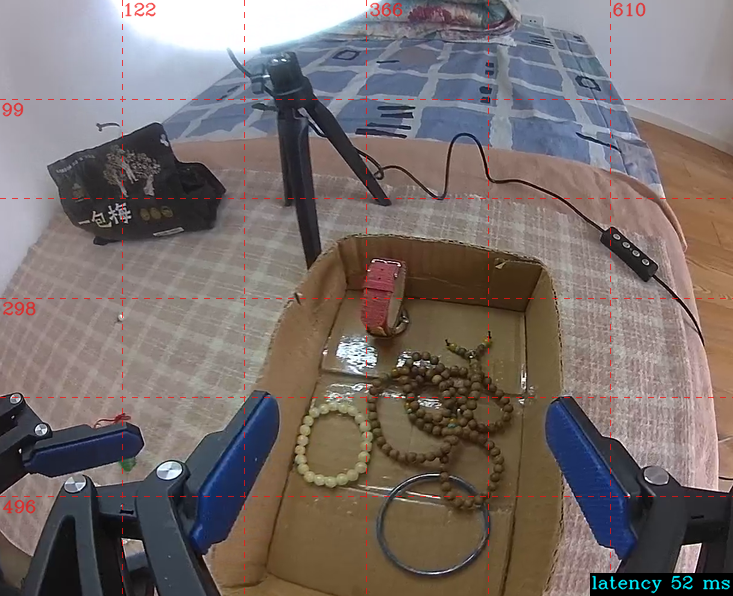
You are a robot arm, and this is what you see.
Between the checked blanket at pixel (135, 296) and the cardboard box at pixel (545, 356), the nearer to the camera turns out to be the cardboard box.
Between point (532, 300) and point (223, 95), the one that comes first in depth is point (532, 300).
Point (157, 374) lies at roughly 0.300 m from the camera.
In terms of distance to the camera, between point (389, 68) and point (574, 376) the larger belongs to point (389, 68).
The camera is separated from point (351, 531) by 0.206 m.
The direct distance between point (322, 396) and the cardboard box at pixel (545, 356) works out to 0.161 m.
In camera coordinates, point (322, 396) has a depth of 0.269 m.
